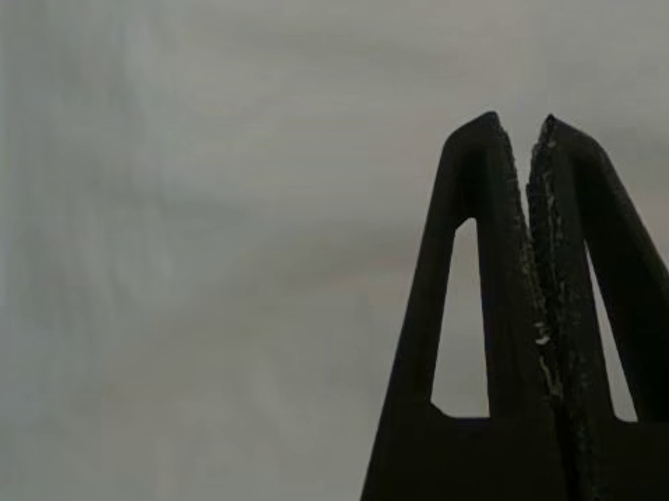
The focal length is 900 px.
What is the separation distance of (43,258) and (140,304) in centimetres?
3.5

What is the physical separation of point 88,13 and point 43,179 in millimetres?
57

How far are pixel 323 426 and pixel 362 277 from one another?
0.148ft

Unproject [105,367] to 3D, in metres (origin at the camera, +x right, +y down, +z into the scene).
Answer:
(-0.069, 0.036, 0.294)

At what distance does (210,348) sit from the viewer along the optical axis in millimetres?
284

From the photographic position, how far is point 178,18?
30.1cm

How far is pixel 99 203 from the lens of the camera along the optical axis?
29.5cm

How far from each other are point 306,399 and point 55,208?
0.101 meters

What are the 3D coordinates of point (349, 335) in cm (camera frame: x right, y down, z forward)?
(0.5, 2.5, 27.2)

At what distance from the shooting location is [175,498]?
0.289 meters

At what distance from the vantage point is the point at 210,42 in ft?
0.974

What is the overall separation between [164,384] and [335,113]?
9.8 centimetres

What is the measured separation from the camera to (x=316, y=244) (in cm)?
27.8

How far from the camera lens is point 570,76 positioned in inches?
10.58

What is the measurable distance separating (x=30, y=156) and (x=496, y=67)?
15.1 cm

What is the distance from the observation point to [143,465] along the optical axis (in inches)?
11.48

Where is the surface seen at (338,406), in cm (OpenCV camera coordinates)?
(0.2, 4.6, 27.1)

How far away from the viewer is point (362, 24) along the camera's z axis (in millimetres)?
288
